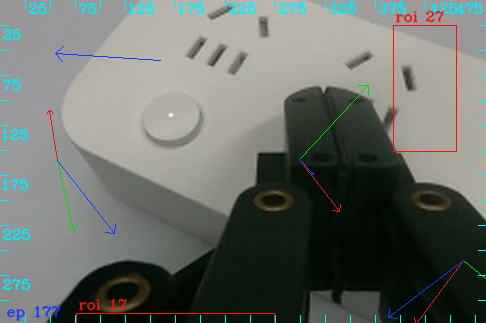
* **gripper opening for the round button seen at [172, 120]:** 0.015 m
